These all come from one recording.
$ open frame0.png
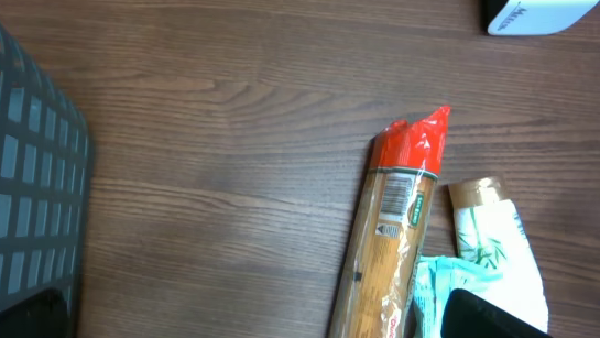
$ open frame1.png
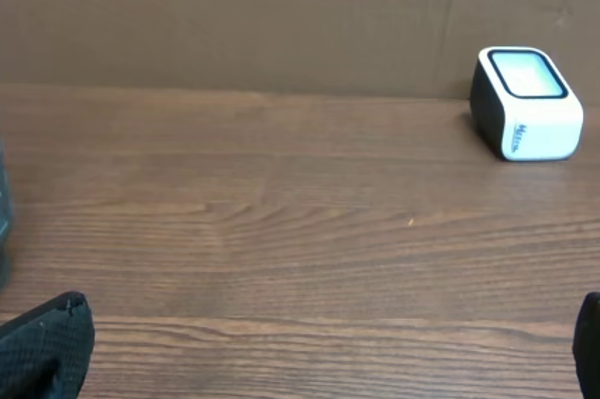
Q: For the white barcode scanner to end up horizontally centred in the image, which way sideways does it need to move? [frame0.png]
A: left
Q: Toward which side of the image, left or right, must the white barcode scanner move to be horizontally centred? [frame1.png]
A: left
